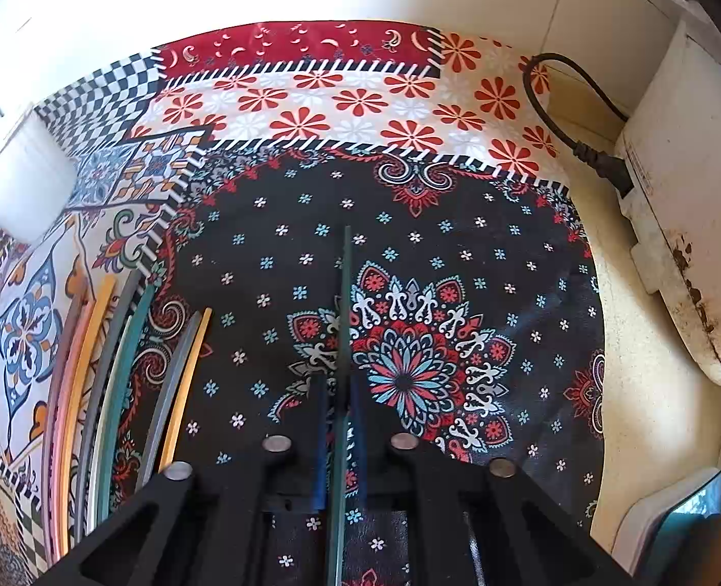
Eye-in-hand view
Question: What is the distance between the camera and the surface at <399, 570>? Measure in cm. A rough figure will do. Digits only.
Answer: 9

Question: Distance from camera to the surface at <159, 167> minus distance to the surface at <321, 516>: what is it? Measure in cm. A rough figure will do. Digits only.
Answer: 7

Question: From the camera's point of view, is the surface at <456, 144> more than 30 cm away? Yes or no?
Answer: no

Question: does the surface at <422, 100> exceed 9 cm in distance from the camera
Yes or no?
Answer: yes

